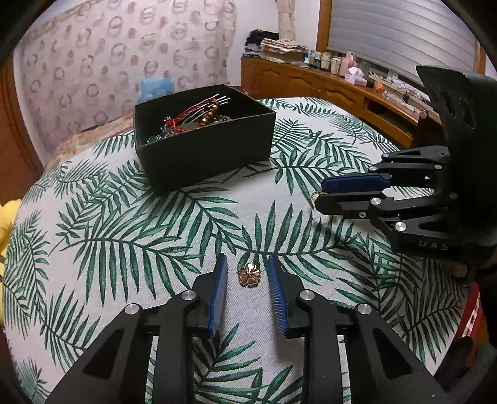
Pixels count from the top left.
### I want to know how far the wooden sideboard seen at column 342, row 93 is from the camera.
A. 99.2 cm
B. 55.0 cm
A.

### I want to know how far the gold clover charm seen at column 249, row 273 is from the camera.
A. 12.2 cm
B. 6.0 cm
A.

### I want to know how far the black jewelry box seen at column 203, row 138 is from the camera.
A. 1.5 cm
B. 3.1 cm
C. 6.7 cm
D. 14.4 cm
D.

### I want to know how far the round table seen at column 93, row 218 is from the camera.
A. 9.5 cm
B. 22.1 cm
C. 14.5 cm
C.

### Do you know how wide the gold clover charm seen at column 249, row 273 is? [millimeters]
15 mm

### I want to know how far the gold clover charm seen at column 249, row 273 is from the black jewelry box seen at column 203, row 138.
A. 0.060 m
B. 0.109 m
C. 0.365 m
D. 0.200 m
B.

